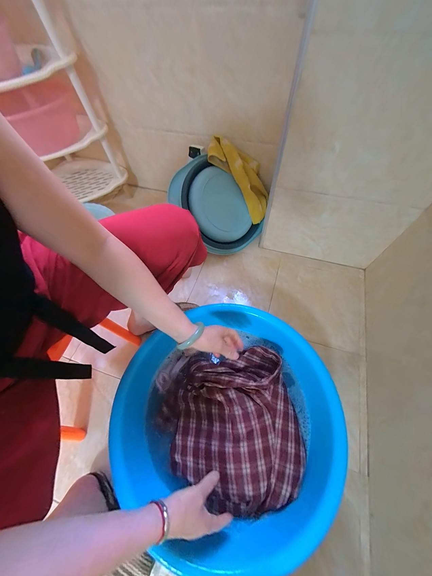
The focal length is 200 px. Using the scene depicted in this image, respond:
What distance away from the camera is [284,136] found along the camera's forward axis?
1.606 ft

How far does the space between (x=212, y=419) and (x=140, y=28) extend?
3.521 feet

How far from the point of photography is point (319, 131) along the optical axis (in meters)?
0.49

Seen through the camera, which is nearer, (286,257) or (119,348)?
(119,348)

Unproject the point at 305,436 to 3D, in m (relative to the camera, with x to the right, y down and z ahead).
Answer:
(0.212, 0.354, 0.487)

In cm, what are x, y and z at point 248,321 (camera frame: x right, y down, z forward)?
(9.0, 9.4, 57.6)

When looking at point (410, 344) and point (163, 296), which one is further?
point (410, 344)

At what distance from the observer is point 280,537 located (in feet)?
1.21

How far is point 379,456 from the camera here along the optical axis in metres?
0.48

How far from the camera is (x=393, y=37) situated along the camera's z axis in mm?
333

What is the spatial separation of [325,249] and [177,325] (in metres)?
0.65

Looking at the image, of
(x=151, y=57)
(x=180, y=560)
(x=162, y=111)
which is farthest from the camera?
(x=162, y=111)

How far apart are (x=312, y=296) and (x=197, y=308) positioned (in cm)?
45.5

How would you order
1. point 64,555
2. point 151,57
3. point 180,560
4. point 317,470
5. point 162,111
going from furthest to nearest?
point 162,111, point 151,57, point 317,470, point 180,560, point 64,555

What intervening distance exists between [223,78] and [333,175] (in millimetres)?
460

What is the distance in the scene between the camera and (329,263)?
811mm

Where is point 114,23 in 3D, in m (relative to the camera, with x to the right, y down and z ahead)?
(-0.291, -0.756, 0.586)

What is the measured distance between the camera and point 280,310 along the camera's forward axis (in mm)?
736

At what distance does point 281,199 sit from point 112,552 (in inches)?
31.18

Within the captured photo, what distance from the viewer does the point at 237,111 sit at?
0.68 metres

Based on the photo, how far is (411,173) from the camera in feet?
1.69

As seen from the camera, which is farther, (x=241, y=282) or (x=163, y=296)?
(x=241, y=282)

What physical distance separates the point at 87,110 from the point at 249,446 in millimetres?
1143
